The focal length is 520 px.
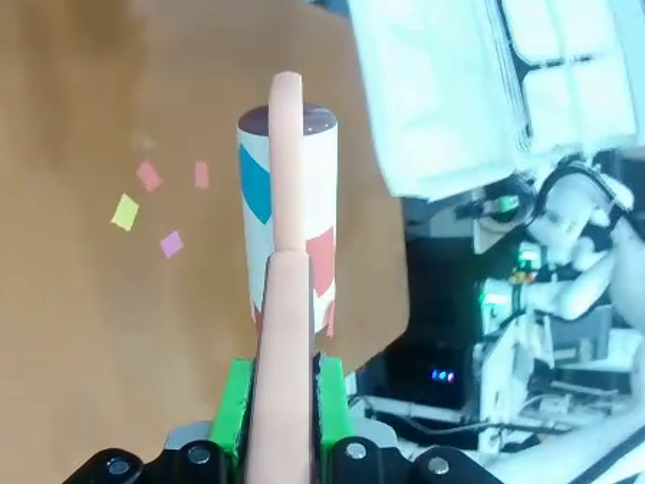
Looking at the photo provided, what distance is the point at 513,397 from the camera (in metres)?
2.300

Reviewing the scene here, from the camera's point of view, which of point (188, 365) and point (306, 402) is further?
point (188, 365)

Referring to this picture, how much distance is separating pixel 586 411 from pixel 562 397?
0.976ft

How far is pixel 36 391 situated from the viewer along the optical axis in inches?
14.61

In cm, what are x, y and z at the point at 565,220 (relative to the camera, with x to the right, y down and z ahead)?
(48.0, -4.4, 95.4)

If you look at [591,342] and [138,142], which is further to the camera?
[591,342]

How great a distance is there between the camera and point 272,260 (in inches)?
7.06

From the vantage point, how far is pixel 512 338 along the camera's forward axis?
7.213 feet

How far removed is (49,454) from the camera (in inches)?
14.76

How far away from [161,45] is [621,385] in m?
4.868

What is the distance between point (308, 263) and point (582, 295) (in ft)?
5.913

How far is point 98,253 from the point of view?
0.432 m

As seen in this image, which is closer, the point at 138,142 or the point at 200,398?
the point at 138,142

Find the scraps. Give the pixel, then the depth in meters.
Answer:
(148, 173), 0.486 meters

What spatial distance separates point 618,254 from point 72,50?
0.903 meters

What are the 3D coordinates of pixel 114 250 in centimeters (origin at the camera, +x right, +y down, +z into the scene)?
(-18.9, 0.7, 44.8)

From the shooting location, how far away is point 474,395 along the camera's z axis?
185.0 cm

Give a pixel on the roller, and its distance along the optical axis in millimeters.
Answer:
(286,206), 177 millimeters

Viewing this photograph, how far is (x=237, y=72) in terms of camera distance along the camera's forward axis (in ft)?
1.975
